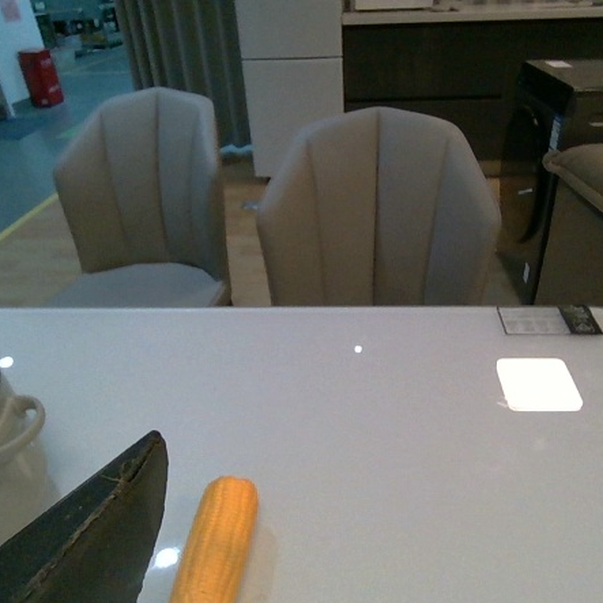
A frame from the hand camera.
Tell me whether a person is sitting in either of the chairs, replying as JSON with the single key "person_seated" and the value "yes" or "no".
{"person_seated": "no"}
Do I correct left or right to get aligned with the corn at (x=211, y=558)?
Left
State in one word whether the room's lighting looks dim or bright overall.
Dim
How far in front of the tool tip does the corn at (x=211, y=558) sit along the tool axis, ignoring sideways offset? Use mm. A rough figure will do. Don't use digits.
One hundred ninety-two millimetres
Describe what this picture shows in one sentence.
An ear of corn lies on a glossy white table next to a dark gripper part and a light-coloured mug, with two upholstered chairs on the far side of the table.
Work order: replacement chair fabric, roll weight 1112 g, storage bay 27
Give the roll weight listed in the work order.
1112 g
